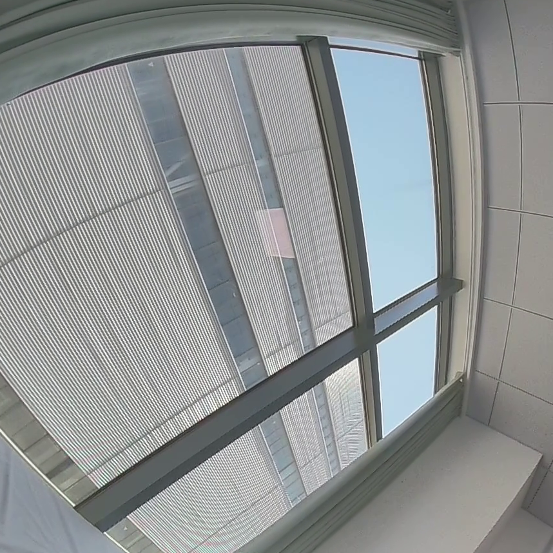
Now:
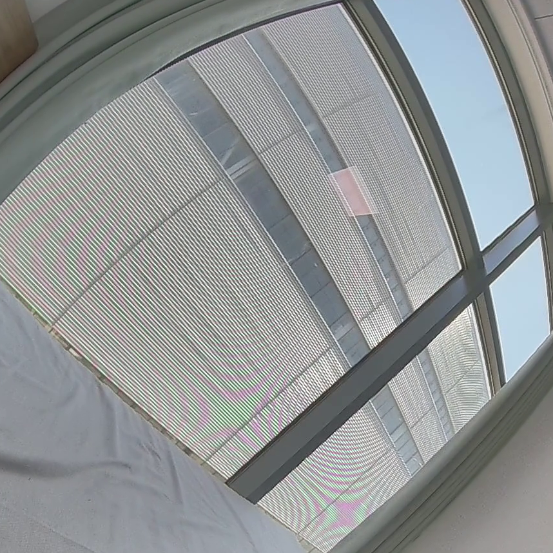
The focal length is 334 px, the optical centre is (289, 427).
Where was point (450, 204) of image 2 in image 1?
[352, 265]
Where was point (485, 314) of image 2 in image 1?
[369, 371]
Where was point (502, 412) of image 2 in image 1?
[376, 464]
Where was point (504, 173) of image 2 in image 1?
[413, 242]
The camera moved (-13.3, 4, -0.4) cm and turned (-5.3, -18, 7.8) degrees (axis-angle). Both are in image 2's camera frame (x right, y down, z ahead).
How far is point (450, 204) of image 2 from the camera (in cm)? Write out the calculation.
Match in image 1: (352, 265)
Lens distortion: too large to triangulate
Estimated depth ≈ 130.6 cm
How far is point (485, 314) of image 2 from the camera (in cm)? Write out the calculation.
Match in image 1: (369, 371)
Lens distortion: too large to triangulate
Estimated depth ≈ 165.2 cm
